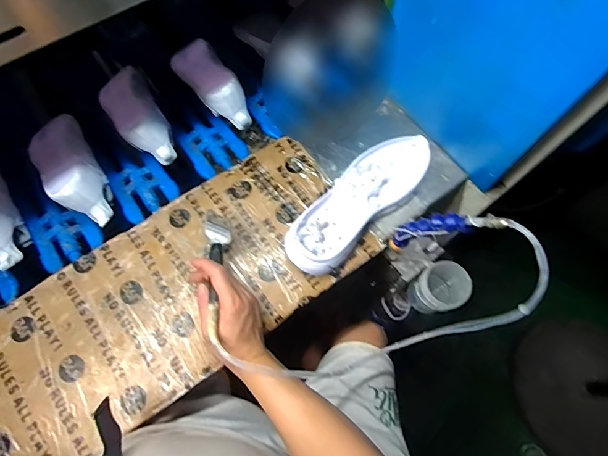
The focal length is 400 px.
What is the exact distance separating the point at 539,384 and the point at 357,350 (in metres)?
1.059

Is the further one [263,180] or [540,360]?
[540,360]

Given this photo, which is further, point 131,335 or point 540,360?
point 540,360

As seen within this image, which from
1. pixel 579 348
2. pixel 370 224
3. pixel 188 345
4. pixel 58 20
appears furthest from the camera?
pixel 579 348

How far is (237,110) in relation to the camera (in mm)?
688

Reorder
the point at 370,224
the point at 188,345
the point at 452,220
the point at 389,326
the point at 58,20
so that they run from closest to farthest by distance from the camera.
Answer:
the point at 58,20 → the point at 452,220 → the point at 188,345 → the point at 370,224 → the point at 389,326

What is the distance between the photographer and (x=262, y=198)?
643 millimetres

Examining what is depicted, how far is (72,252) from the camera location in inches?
25.74

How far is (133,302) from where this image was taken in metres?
0.579

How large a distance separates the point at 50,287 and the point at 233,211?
283 millimetres

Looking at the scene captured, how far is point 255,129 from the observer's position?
84.8cm

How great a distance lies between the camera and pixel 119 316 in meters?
0.572

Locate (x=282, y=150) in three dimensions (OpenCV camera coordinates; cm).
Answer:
(-3.7, -13.3, 67.9)

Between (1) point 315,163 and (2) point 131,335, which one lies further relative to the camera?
(1) point 315,163

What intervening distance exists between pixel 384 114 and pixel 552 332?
3.860ft

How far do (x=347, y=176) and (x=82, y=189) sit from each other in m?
0.406

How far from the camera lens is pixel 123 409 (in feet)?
1.744

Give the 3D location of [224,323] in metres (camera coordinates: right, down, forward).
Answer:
(-0.097, 0.115, 0.494)

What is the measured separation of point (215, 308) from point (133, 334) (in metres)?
0.148

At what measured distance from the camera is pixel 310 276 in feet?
1.974

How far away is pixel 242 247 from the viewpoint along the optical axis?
0.616 meters

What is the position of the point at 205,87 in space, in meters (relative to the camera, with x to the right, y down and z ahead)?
(-0.172, -0.248, 0.687)

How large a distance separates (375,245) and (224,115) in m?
0.345
